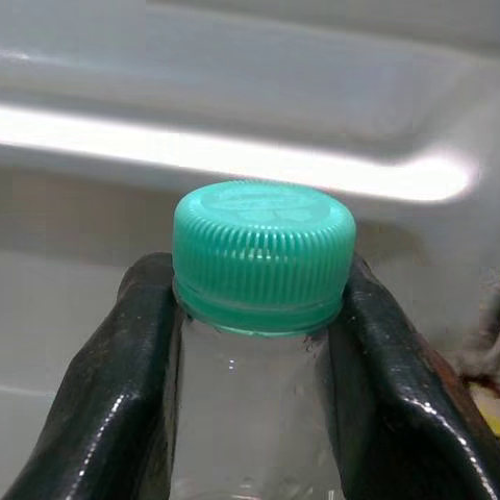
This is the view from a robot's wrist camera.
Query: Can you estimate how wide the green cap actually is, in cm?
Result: Looks like 3.1 centimeters.
